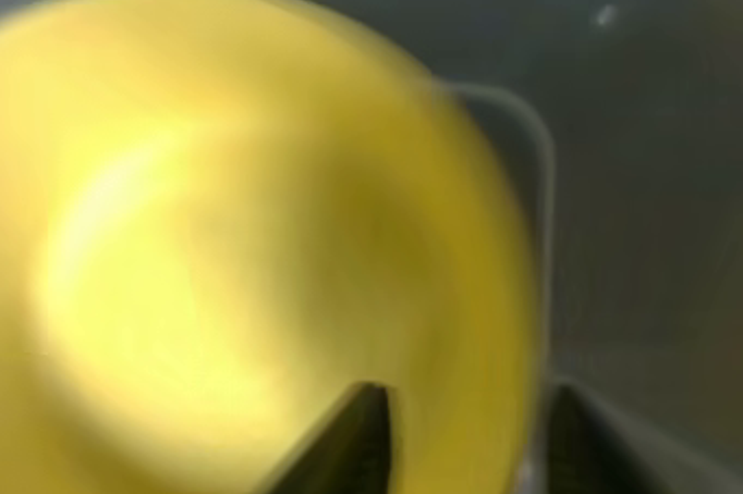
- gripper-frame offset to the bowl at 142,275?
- It needs 2.3 inches to the left, 0.1 inches up and 1.5 inches forward.
